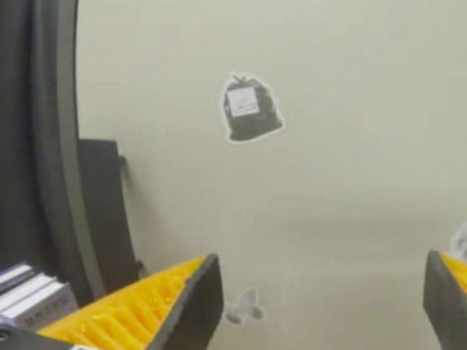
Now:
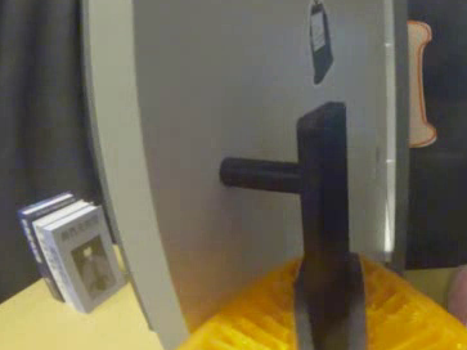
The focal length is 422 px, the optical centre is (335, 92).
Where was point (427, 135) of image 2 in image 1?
hidden
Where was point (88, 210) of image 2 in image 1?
[53, 288]
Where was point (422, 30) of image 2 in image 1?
hidden
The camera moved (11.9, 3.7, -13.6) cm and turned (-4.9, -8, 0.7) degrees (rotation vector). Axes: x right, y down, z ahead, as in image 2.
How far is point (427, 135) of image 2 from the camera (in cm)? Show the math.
Match in image 1: hidden, so can't triangulate
Depth ≈ 81.0 cm
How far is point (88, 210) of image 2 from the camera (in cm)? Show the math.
Match in image 1: (53, 288)
Lens distortion: too large to triangulate
Depth ≈ 70.4 cm
